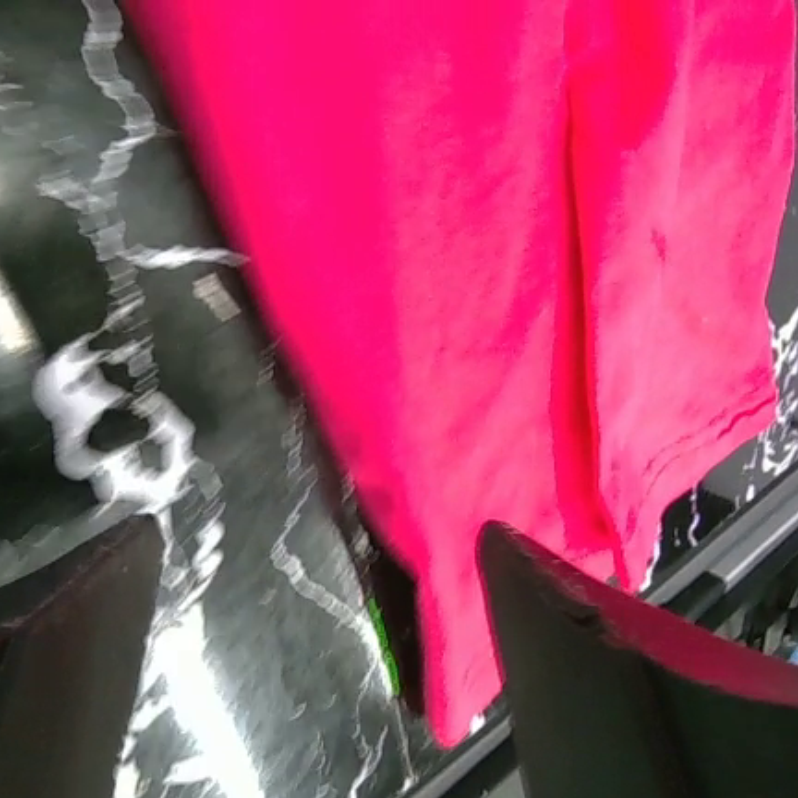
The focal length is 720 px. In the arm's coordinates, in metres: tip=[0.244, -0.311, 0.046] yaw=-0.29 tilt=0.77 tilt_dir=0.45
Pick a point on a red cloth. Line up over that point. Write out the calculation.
Red cloth: pixel (503, 207)
Going straight down, the gripper lands at: (235, 485)
Error right in the image ≈ 0.074 m
Error up in the image ≈ 0.064 m
Image right, in the arm's axes = (cos(yaw), sin(yaw)) = (cos(-0.29), sin(-0.29)) = (0.958, -0.286)
Image up, in the arm's axes = (-sin(yaw), cos(yaw)) = (0.286, 0.958)
Move = error right × image right + error up × image up = 0.074 × (0.958, -0.286) + 0.064 × (0.286, 0.958) = (0.089, 0.040) m
New position = tip + move = (0.244, -0.311) + (0.089, 0.040) = (0.333, -0.271) m
Length of the move = √(0.089² + 0.040²) = 0.098 m
Lined up before moving (within 0.02 m)? 0.098 ≥ 0.02, so no
